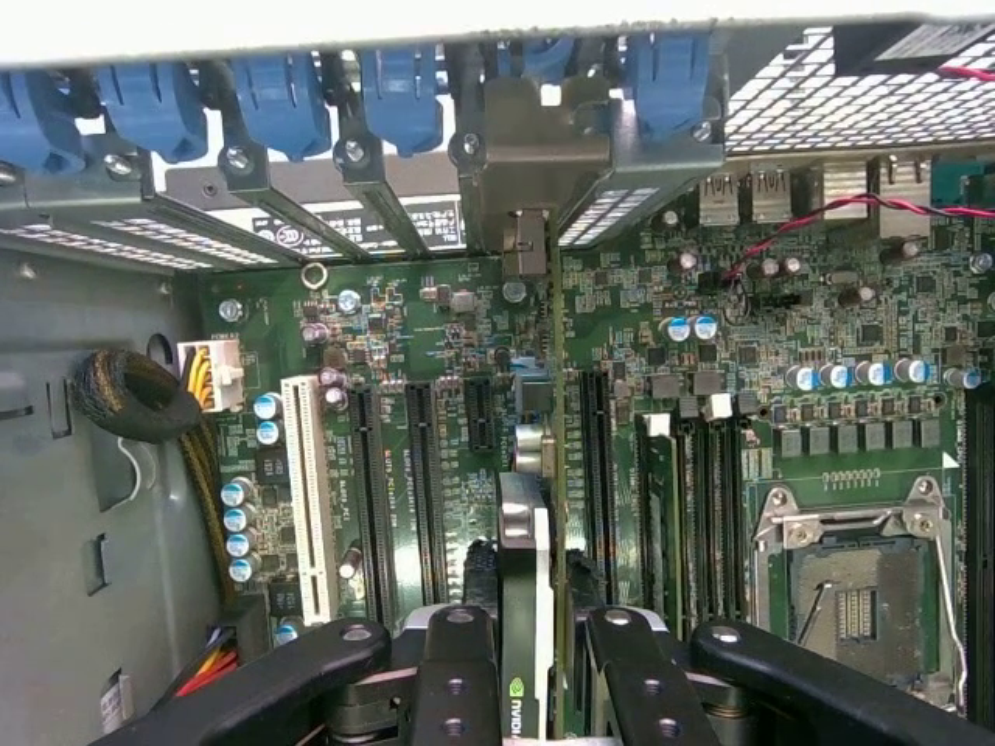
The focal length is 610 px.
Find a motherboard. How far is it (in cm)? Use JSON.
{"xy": [754, 435], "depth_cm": 22.3}
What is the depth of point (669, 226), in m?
0.213
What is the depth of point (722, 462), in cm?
22.2
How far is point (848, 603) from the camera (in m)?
0.228
